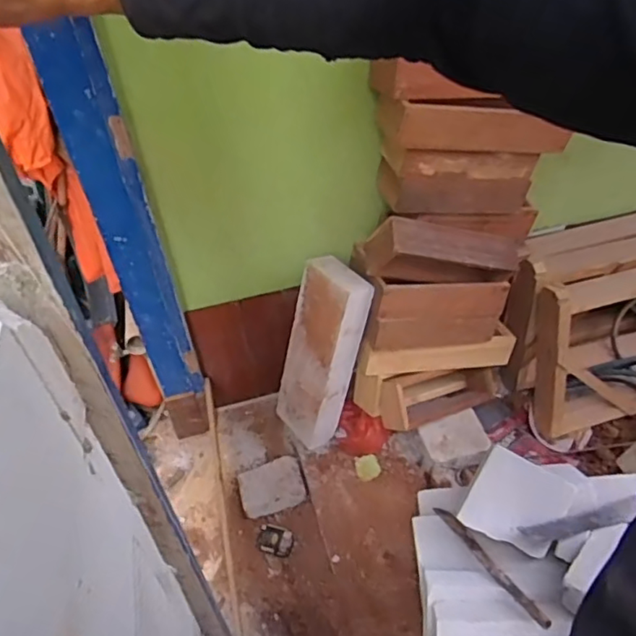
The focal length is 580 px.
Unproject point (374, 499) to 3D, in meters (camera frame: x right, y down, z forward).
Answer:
(0.174, 0.555, 1.777)

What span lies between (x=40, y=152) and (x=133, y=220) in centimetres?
29.2

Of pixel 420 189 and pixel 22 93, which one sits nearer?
pixel 22 93

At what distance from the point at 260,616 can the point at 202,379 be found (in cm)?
75.1

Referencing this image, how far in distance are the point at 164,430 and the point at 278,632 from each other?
2.726ft

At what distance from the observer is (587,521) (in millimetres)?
1258

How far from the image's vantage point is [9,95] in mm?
1339

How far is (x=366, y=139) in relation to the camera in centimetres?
163.0

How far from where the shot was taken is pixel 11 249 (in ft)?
1.627

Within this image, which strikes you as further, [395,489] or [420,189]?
[395,489]

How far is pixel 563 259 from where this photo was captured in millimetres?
1921

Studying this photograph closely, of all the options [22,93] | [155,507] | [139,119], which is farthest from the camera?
[139,119]

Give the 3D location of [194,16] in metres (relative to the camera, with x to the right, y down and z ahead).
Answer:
(-0.075, -0.184, 0.355)

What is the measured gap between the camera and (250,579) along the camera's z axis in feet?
5.607

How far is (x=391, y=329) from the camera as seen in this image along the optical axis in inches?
65.78

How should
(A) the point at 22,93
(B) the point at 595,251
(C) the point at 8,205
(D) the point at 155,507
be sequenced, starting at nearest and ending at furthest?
(C) the point at 8,205, (D) the point at 155,507, (A) the point at 22,93, (B) the point at 595,251

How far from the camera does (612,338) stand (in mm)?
2362

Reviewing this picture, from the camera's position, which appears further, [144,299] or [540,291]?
[540,291]

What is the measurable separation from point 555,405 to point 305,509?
3.204 ft

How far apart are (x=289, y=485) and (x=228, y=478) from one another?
0.725 ft

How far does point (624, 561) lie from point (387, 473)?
1213 mm

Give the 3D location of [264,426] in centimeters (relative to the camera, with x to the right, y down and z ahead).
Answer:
(-20.0, 40.1, 215.1)

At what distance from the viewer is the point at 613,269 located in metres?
1.880
